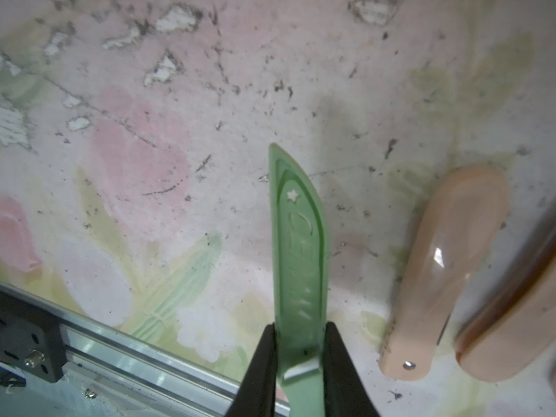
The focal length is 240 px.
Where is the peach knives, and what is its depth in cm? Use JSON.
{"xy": [451, 258], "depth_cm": 8.8}
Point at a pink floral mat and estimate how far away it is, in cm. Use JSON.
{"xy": [167, 150], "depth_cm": 11.0}
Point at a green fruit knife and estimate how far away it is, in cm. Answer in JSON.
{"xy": [300, 244], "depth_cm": 8.0}
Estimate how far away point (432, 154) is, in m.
0.086
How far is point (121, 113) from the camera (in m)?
0.109
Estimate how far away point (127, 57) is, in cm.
9.9
